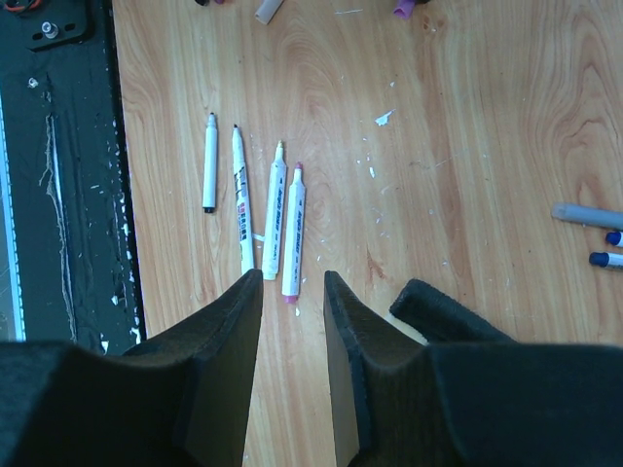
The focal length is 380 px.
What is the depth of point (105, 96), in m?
0.344
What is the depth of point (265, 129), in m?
0.314
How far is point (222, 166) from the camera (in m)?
0.320
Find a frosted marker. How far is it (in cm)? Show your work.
Location: (277, 169)
Opposite edges: (269, 279), (280, 141)
Size in the image = sqrt((280 - 269)^2 + (279 - 141)^2) = 138 px
True size: about 11.1 cm
Depth = focal length * true size / size in the image = 380 * 11.1 / 138 = 30.6 cm
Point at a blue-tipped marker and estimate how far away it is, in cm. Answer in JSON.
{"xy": [613, 237], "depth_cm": 25.6}
